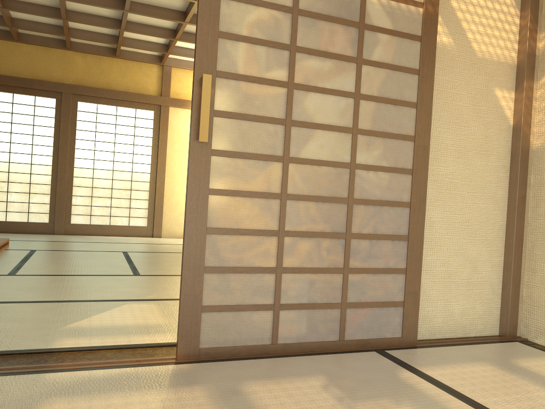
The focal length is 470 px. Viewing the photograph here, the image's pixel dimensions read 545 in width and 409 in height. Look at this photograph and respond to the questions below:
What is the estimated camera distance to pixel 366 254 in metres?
2.48

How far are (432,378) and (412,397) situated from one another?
0.27 m

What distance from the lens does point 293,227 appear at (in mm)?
2325

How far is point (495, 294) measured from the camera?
2.94 m

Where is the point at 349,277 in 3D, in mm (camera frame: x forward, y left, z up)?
(2450, -402, -380)

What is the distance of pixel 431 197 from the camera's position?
2.75m

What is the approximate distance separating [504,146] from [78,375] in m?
2.66

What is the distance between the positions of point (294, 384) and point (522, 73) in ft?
7.64

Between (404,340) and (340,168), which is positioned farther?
(404,340)

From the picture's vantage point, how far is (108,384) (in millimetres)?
1815

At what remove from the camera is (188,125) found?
26.7 feet

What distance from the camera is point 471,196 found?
2852 millimetres

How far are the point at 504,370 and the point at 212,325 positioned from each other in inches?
55.7

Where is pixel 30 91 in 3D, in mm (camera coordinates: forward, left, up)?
(7231, 3714, 1733)

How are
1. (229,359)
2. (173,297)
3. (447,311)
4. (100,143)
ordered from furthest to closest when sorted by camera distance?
1. (100,143)
2. (173,297)
3. (447,311)
4. (229,359)

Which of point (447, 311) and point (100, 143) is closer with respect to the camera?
point (447, 311)

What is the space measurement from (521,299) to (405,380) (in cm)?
132

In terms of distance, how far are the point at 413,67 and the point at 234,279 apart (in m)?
1.48

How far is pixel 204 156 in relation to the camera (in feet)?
7.04

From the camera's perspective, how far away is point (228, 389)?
1.84m

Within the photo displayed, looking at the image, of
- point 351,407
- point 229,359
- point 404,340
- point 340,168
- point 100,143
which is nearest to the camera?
point 351,407

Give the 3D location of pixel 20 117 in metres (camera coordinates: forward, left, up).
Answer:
(7.22, 3.85, 1.33)

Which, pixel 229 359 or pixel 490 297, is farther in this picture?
pixel 490 297
